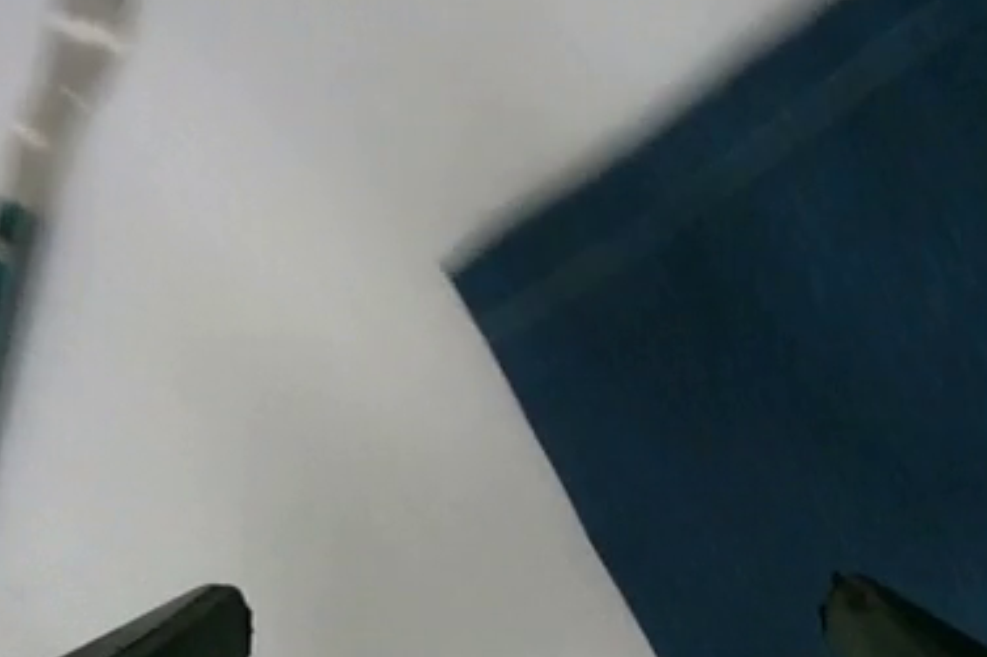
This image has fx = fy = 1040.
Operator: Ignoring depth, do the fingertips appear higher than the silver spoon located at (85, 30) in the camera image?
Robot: no
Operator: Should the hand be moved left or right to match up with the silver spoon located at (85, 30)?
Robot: left
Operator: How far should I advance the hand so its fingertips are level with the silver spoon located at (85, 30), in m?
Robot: 0.189
